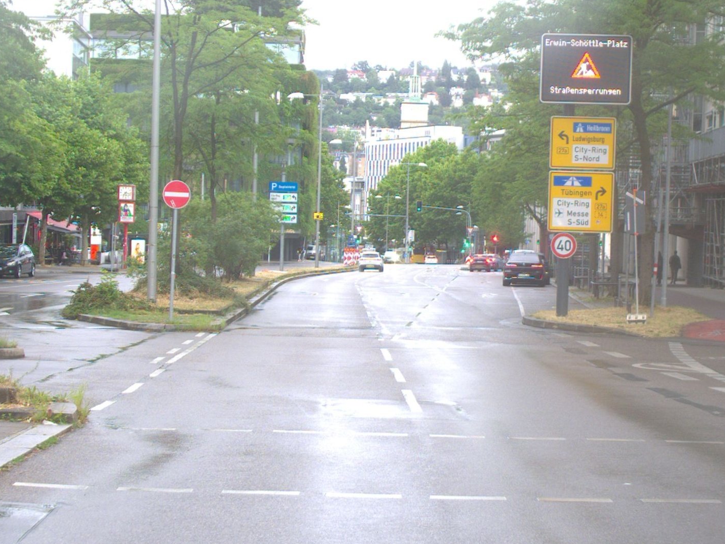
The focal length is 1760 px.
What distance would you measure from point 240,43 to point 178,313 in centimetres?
1199

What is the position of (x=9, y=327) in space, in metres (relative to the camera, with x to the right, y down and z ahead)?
(-5.36, 0.83, 26.63)

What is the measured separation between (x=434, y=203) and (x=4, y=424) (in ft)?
87.1

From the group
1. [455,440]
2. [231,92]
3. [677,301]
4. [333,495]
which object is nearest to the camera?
[333,495]

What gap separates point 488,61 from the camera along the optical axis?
142 feet

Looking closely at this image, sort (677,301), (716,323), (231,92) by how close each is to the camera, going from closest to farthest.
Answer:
(716,323) → (677,301) → (231,92)

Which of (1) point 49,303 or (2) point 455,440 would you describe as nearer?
(2) point 455,440

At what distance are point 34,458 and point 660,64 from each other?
3218 centimetres

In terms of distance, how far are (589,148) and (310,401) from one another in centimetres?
2282

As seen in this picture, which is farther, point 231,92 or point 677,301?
point 231,92

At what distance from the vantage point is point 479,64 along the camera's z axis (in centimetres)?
4098

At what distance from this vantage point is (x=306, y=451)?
1428 cm

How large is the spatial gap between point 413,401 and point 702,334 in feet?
60.6

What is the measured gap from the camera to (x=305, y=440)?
49.8 ft

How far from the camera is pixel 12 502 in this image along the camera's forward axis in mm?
10995

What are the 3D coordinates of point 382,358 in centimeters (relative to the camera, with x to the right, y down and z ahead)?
(32, 135, 2760)

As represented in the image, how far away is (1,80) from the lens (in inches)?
2874

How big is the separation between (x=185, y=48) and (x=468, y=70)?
11.3 m

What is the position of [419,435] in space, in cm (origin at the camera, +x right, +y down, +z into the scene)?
(51, 145, 1577)

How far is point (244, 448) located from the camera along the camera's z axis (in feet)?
47.5

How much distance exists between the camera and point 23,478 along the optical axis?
38.9 ft

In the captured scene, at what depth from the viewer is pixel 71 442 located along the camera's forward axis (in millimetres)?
14325

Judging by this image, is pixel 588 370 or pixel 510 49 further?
pixel 510 49
